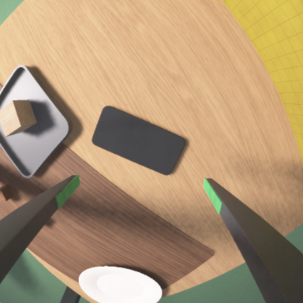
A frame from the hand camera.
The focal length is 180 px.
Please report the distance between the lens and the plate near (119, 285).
approximately 40.4 cm
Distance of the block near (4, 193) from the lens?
approximately 31.8 cm
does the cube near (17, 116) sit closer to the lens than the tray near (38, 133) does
yep
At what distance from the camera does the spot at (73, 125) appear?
approximately 30.4 cm
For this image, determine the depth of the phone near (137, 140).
approximately 30.0 cm
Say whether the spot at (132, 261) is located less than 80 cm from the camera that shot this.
yep
